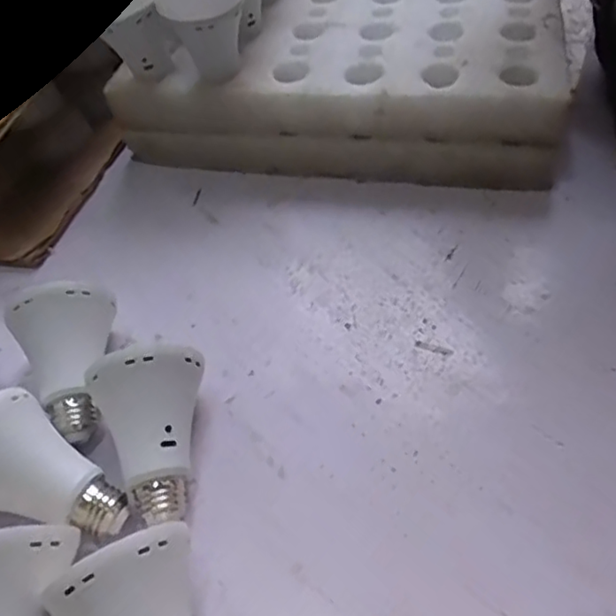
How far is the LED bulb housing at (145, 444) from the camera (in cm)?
33.3
